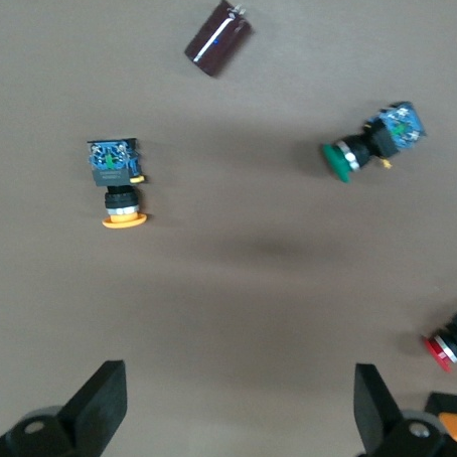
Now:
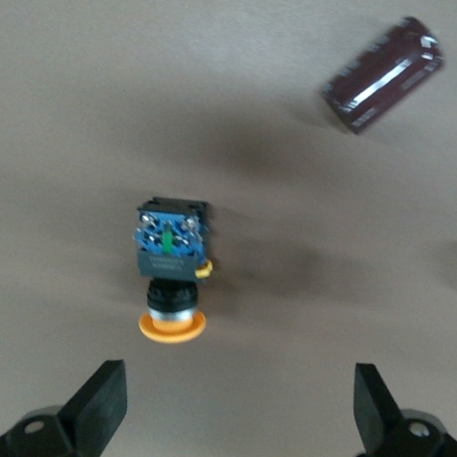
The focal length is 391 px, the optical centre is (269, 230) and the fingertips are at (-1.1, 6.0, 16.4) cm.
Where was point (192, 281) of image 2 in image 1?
[128, 185]
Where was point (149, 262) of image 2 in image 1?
[100, 176]
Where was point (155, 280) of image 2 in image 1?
[108, 190]
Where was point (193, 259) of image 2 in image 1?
[126, 169]
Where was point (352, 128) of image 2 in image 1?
[208, 73]
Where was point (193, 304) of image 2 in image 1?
[135, 203]
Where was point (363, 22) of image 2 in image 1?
[204, 7]
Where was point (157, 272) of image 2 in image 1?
[106, 182]
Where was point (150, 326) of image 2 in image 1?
[109, 221]
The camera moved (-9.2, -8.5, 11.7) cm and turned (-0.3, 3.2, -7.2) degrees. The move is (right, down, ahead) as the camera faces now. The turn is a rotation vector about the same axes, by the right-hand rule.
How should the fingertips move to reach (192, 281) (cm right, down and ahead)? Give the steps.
Same point in image 1: (128, 185)
Lens distortion: small
Without the rotation = (128, 185) rotated by (0.3, -3.2, 7.2) degrees = (110, 163)
Disparity in y = 163 - 281 = -118 px
Pixels from centre = 163 - 230 = -67 px
Depth = (focal length · move down - pixels from centre · move ahead) / disparity = (391 · (-8.5) - (-67) · 11.7) / (-118) = (-3323.5 - (-783.9)) / (-118) = -2539.6 / (-118) = 21.5 cm
Right of the camera = (x - centre x) · depth / focal length = (192 - 269) · 21.5 / 391 = -4.2 cm
Down from the camera = (y - centre y) · depth / focal length = (281 - 230) · 21.5 / 391 = 2.8 cm
Offset = (right, down, depth) - fingertips = (-4.2, 2.8, 21.5) - (-1.1, 6.0, 16.4) = (-3.1, -3.2, 5.1) cm
Would closing now pinch that exact spot? no
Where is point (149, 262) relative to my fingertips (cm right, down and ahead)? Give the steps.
Same point in image 1: (100, 176)
Lens distortion: small
Without the rotation = (100, 176) rotated by (0.3, -3.2, 7.2) degrees = (82, 150)
Disparity in y = 150 - 262 = -112 px
Pixels from centre = 150 - 230 = -80 px
Depth = (focal length · move down - pixels from centre · move ahead) / disparity = (391 · (-8.5) - (-80) · 11.7) / (-112) = (-3323.5 - (-936)) / (-112) = -2387.5 / (-112) = 21.3 cm
Right of the camera = (x - centre x) · depth / focal length = (149 - 269) · 21.3 / 391 = -6.5 cm
Down from the camera = (y - centre y) · depth / focal length = (262 - 230) · 21.3 / 391 = 1.7 cm
Offset = (right, down, depth) - fingertips = (-6.5, 1.7, 21.3) - (-1.1, 6.0, 16.4) = (-5.4, -4.3, 4.9) cm
Would closing now pinch that exact spot? no
